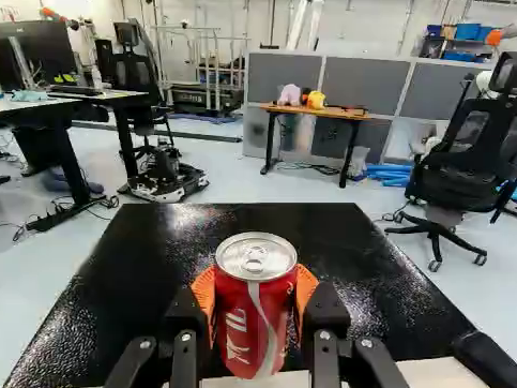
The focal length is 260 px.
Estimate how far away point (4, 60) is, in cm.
147.9
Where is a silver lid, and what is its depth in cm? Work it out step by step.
Pixel: (254, 255)
Opposite edges: (215, 257), (295, 257)
Size in pixels = 295 - 215 = 80 px
Actual size ≈ 5.3 cm
Distance = focal length × actual size / size in pixels = 260 × 5.3 / 80 = 17.2 cm
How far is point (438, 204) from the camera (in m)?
1.67
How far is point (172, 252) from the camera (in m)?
0.37
